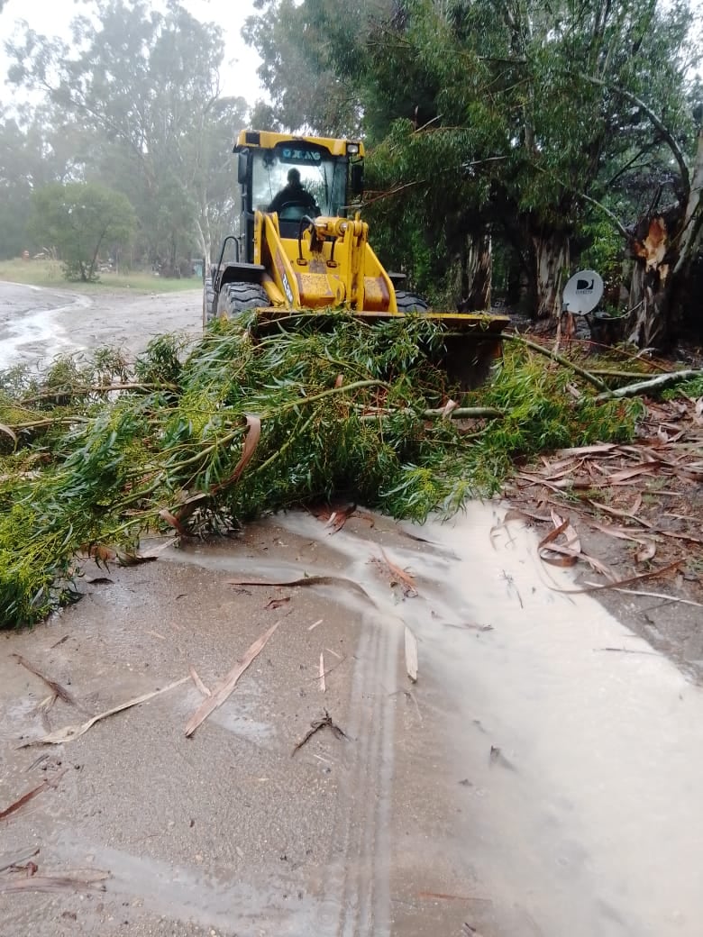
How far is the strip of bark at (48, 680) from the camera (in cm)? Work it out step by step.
Edge pixels: (15, 652), (74, 705)
Physical size: about 33.4 cm
Apparent size = sqrt((74 - 15)^2 + (705 - 652)^2) = 79 px
Focal length: about 620 px
Distance from the camera = focal length * physical size / apparent size = 620 * 33.4 / 79 = 262.1 cm
